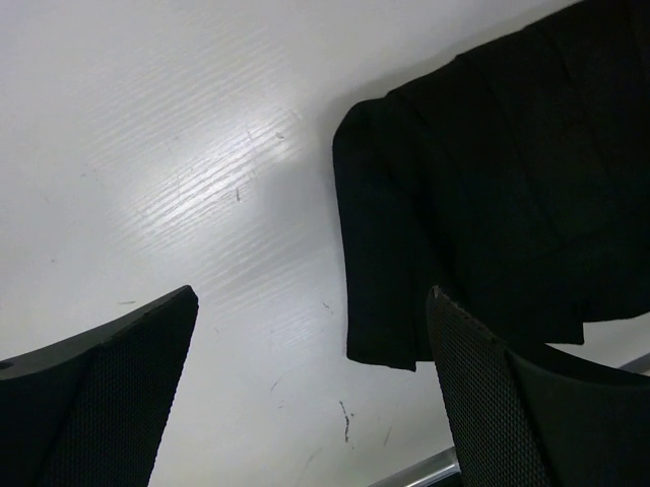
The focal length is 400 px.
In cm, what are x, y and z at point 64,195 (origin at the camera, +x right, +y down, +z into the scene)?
(-17.7, -3.5, 26.8)

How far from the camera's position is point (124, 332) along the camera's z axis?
0.319 ft

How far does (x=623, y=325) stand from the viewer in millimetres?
311

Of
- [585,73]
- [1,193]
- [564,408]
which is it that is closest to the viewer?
[564,408]

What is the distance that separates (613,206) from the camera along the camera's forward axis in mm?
266

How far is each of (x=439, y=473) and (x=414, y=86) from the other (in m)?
0.31

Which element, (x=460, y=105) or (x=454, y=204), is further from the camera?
(x=454, y=204)

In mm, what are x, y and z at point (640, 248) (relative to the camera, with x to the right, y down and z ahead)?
(218, 1, 273)

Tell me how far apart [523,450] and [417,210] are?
20.6 cm

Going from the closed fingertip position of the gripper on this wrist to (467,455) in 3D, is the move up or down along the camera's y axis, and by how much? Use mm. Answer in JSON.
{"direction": "down", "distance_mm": 38}

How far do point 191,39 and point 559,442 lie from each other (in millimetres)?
272

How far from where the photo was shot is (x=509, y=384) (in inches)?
3.13

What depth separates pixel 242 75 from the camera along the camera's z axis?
253 mm

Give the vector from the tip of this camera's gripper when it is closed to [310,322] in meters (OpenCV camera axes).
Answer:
(-0.005, 0.040, 0.151)

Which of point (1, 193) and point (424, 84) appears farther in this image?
point (1, 193)

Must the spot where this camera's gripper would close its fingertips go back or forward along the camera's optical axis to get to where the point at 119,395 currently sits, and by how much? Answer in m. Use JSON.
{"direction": "back", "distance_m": 0.057}

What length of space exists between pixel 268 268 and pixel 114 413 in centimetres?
19.9

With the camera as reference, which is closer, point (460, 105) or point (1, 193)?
point (460, 105)

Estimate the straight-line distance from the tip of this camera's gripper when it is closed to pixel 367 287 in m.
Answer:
0.14

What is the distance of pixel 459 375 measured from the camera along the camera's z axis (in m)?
0.11

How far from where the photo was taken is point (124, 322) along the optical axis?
0.347 feet

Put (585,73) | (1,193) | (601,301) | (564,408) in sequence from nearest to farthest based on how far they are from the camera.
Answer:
(564,408) < (585,73) < (1,193) < (601,301)

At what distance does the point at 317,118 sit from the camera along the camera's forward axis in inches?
10.29

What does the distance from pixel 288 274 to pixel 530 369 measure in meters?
0.23

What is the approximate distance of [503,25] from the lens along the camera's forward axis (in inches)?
9.86

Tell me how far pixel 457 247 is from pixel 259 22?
0.641 feet

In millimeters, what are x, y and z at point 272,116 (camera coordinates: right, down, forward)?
(-34, -86, 260)
